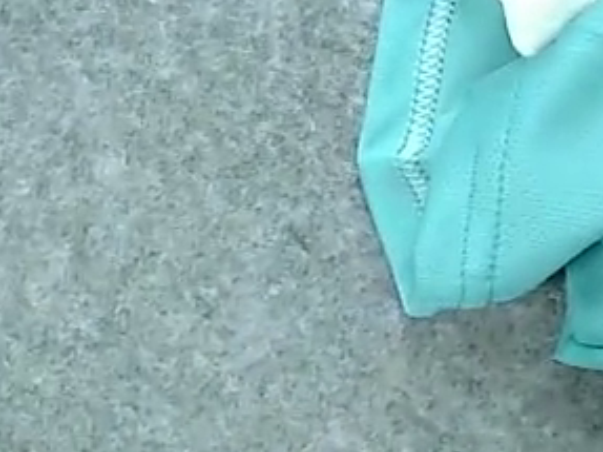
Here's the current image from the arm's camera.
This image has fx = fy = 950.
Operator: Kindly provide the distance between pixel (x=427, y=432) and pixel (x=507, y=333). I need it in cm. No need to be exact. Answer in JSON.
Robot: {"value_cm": 3}
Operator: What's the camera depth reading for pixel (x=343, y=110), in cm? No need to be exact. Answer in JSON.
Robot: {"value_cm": 25}
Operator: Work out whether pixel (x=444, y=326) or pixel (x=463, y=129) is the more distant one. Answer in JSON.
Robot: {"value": "pixel (x=444, y=326)"}
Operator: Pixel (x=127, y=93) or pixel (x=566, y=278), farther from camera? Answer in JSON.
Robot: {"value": "pixel (x=127, y=93)"}
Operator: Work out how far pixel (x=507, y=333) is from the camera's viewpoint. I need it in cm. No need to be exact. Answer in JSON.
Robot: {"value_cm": 23}
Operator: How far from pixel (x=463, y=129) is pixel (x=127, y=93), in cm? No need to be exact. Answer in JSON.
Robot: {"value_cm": 10}
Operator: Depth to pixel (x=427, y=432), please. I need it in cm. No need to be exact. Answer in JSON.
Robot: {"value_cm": 23}
